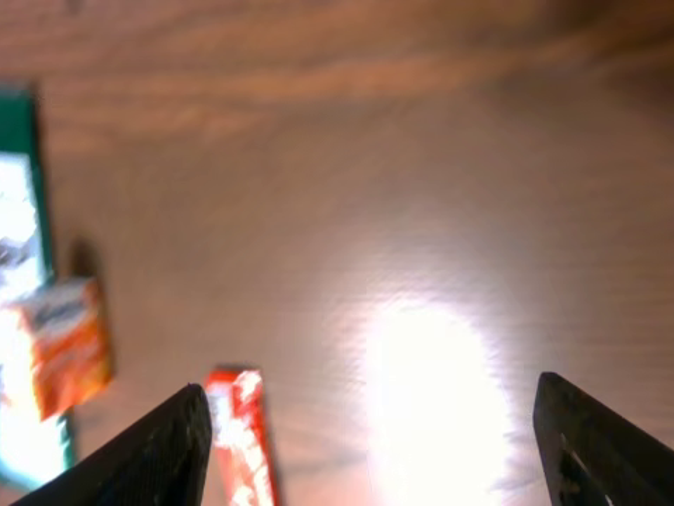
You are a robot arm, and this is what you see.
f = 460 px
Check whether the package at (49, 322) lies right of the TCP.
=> No
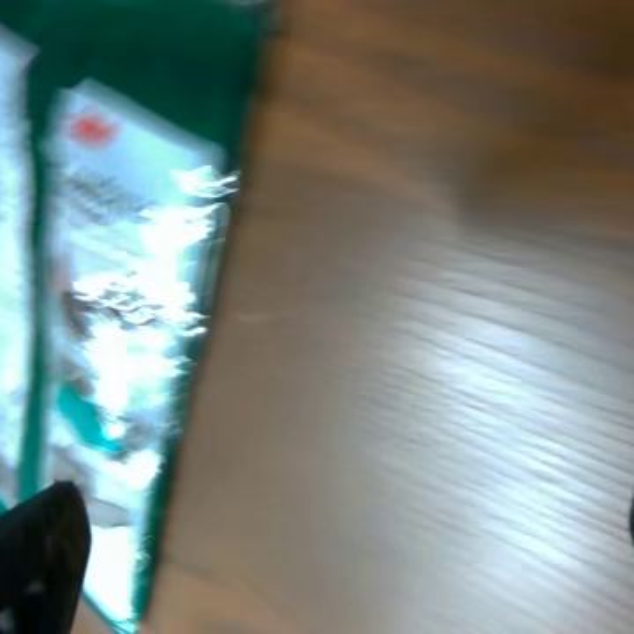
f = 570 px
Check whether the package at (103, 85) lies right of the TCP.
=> No
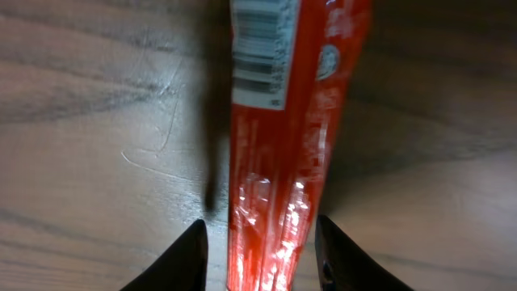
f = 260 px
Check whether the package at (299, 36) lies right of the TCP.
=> Yes
